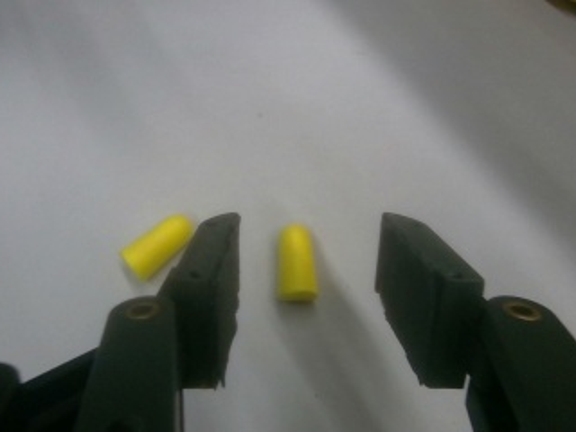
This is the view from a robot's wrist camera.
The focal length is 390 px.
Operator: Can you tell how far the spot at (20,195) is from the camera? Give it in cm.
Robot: 13.9 cm
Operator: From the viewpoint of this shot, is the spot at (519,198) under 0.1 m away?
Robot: No
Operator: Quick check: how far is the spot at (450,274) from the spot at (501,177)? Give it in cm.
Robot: 9.5 cm
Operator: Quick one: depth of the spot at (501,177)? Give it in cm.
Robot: 14.8 cm
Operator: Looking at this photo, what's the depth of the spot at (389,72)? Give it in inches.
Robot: 6.6 in
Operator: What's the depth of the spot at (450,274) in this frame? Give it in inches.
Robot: 2.8 in
